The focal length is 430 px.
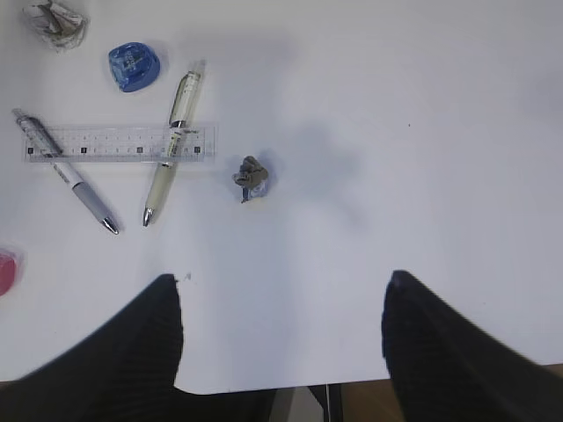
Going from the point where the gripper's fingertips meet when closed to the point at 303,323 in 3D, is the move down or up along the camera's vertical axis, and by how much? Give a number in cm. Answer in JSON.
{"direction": "down", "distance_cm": 8.1}

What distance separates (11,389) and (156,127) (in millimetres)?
332

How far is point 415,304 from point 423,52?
1.017 feet

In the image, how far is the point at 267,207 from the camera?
0.365 metres

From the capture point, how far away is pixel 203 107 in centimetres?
37.8

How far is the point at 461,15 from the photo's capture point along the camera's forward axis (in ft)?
1.170

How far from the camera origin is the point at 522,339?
0.335 metres

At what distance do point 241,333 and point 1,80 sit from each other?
320mm

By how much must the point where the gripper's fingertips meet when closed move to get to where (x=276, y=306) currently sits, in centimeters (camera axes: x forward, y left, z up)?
(23.7, 0.4, -6.8)

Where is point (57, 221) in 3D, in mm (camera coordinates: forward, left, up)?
(386, 200, -25)

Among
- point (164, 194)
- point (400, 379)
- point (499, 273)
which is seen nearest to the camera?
point (400, 379)

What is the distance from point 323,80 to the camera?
367mm

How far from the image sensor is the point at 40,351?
379mm

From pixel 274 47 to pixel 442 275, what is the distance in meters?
0.236

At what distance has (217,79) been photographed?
37.8 centimetres

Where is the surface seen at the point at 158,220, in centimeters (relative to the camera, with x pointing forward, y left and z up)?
(37.5, 10.8, -2.2)

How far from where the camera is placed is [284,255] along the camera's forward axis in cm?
36.0

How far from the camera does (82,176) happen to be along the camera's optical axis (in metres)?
0.386

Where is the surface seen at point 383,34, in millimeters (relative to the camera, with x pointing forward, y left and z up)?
(363, -84, 134)

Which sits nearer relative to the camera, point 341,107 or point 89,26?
point 341,107

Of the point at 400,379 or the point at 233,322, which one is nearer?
the point at 400,379

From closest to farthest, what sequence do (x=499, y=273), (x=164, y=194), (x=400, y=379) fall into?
(x=400, y=379)
(x=499, y=273)
(x=164, y=194)

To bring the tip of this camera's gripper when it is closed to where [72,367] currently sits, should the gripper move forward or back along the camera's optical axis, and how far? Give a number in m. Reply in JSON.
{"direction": "back", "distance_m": 0.046}

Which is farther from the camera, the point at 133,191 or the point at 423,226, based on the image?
the point at 133,191

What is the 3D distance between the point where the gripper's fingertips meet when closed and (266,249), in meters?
0.242

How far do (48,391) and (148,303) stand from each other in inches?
1.25

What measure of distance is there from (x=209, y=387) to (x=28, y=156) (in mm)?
260
